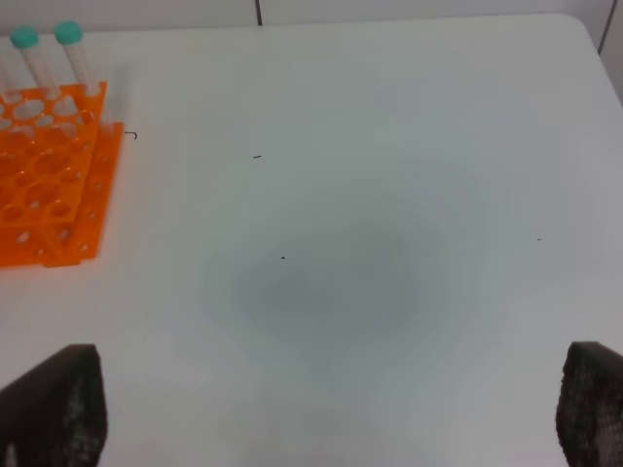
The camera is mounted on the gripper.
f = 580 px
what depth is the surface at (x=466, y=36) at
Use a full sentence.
Relative to the camera, the surface at (x=466, y=36) sits at a depth of 668 millimetres.
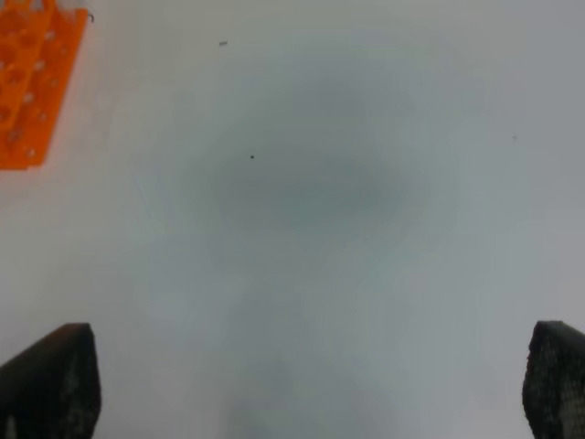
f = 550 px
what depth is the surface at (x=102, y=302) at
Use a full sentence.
Relative to the camera, the surface at (x=102, y=302) sits at a depth of 374 millimetres.
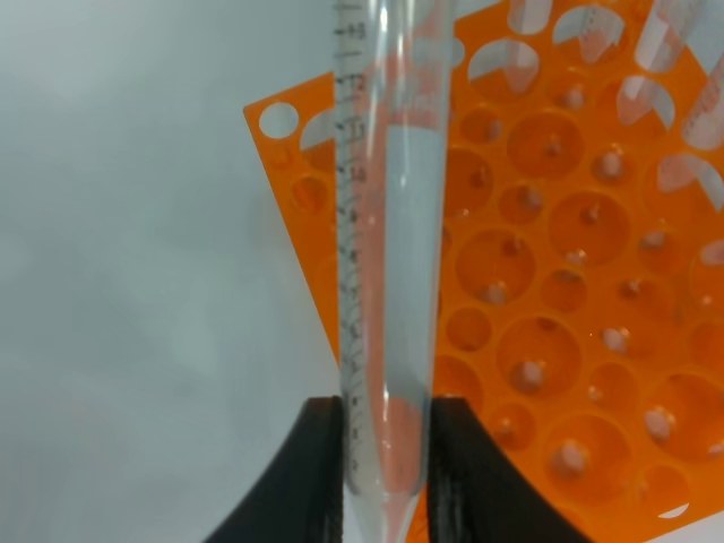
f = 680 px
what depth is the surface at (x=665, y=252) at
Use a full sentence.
Relative to the camera, the surface at (x=665, y=252) sits at a depth of 262 millimetres.
